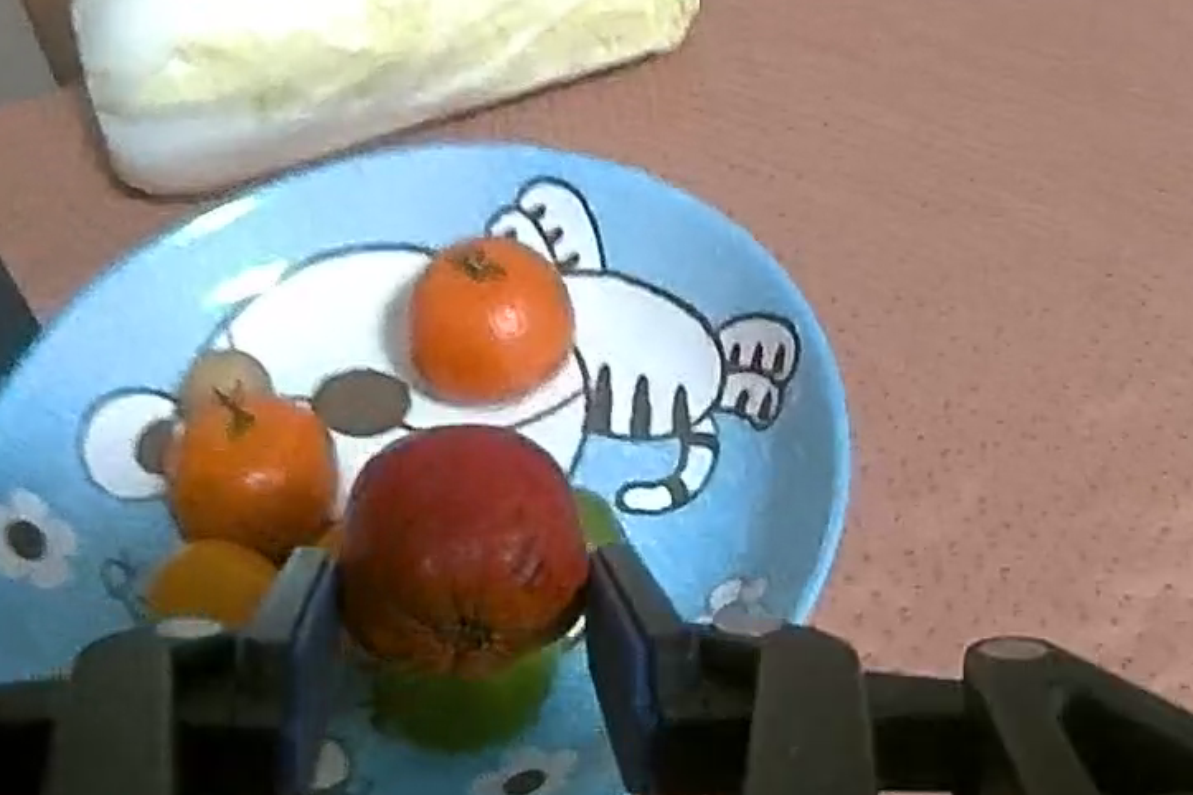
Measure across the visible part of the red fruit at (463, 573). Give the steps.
Real span ≈ 2.9 cm
Endpoints: (463, 426), (463, 675)
Span in pixels = 675 - 426 = 249 px
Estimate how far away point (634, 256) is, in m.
0.311
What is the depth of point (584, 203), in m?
0.320
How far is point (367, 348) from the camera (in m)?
0.324
